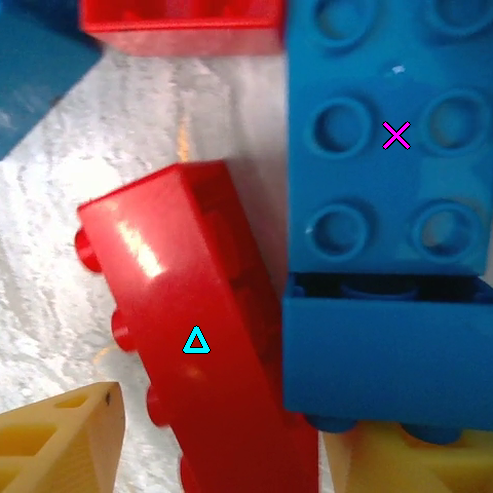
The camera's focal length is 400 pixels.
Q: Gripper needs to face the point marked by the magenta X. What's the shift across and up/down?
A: 2.6 cm to the right, then 6.2 cm up
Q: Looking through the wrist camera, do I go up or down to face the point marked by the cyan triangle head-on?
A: up
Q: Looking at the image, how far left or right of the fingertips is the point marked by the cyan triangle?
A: 0.5 cm to the left
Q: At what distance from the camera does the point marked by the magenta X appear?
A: 6.0 cm
